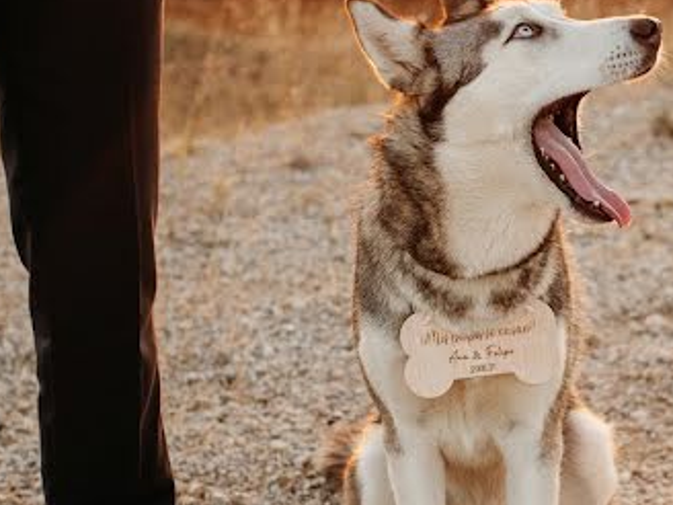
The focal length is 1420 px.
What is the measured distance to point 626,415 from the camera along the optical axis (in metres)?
4.64

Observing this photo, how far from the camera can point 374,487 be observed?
328 centimetres

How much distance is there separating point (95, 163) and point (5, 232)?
4.13m

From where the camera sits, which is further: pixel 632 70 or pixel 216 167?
pixel 216 167

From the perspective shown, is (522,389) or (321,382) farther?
(321,382)

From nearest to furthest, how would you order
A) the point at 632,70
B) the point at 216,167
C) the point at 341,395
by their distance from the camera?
1. the point at 632,70
2. the point at 341,395
3. the point at 216,167

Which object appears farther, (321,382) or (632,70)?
(321,382)

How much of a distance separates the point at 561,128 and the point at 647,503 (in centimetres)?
148

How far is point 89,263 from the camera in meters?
2.88

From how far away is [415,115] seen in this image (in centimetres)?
302

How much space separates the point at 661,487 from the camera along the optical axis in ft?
13.5

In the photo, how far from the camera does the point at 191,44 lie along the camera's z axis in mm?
11961

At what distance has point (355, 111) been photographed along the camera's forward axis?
8629 millimetres

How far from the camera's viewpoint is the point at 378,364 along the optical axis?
9.87ft

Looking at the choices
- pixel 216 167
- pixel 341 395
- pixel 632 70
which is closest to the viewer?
pixel 632 70

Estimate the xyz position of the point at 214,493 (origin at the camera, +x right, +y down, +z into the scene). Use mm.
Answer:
(-357, 713, 4238)

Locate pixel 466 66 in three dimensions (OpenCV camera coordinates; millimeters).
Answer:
(271, -384, 2950)

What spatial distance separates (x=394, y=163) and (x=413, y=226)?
15 centimetres

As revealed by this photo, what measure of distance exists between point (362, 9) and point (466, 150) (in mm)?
380

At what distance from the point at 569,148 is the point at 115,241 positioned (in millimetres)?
930

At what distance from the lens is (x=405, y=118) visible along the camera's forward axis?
304 centimetres

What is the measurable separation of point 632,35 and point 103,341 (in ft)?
4.06

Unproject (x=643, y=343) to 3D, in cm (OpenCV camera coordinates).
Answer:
(114, 34, 522)
